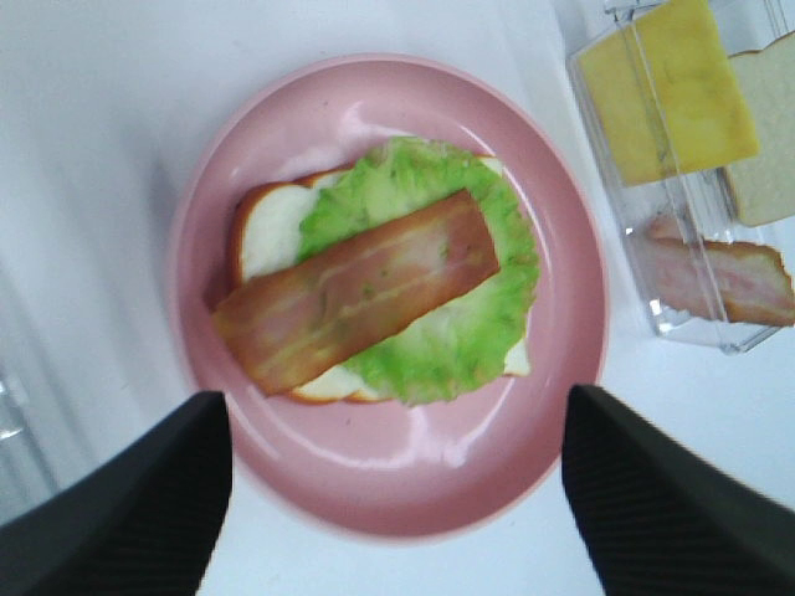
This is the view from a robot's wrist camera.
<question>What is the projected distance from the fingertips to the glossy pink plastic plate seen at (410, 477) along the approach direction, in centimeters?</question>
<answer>12.6 cm</answer>
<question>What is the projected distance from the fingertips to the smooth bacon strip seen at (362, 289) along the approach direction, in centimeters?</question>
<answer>12.3 cm</answer>
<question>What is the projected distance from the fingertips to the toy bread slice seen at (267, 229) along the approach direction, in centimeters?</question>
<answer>13.0 cm</answer>
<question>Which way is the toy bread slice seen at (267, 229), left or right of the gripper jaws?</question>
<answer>Left</answer>
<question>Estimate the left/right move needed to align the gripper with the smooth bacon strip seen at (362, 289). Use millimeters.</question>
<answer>11 mm to the left</answer>
